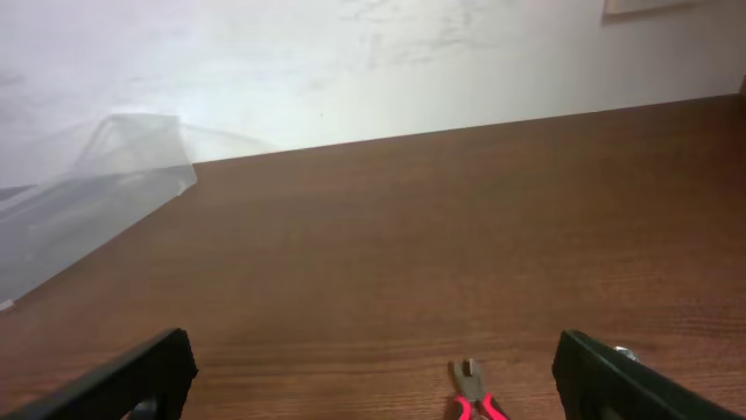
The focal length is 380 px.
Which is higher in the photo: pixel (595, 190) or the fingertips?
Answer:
pixel (595, 190)
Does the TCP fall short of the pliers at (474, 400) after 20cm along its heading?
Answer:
nope
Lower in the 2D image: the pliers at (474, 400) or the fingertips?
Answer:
the pliers at (474, 400)
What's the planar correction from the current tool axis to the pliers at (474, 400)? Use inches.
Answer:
right: 2.6 and down: 5.5
